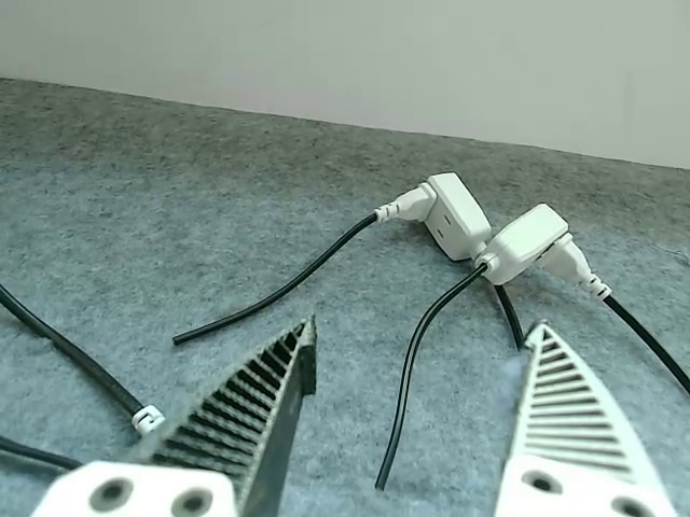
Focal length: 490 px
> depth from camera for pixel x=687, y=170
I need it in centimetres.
about 41.5 centimetres
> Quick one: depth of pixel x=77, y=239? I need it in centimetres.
about 25.7 centimetres
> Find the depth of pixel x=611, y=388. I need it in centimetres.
about 23.0 centimetres
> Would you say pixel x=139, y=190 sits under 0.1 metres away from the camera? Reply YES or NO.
NO
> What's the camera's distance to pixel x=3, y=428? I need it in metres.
about 0.178 metres
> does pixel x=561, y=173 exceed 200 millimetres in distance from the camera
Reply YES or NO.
YES
